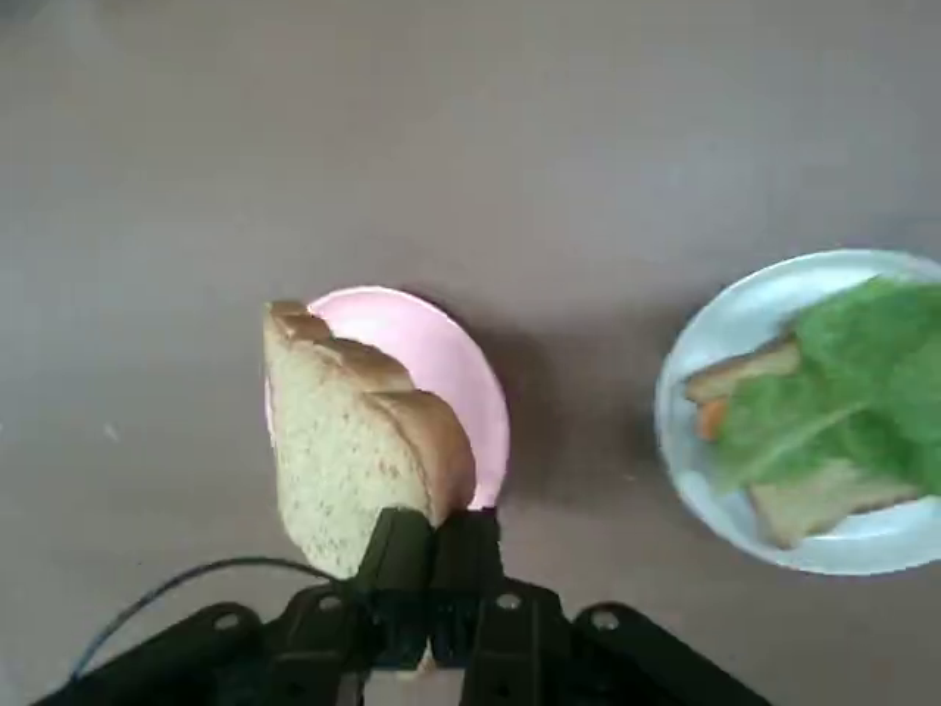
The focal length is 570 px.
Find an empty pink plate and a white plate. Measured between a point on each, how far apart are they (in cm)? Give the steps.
Empty pink plate: at (450, 362), depth ≈ 40.4 cm
White plate: at (680, 425), depth ≈ 34.5 cm
Offset across the image ≈ 14.7 cm
Depth offset = 40.4 - 34.5 = 5.9 cm
Total distance = √(offset across the image² + depth offset²) = √(14.7² + 5.9²) = 15.8 cm
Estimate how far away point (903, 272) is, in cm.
29.3
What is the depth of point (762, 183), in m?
0.32
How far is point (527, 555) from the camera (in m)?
0.42
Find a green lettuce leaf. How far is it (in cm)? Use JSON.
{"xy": [838, 383], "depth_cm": 29.0}
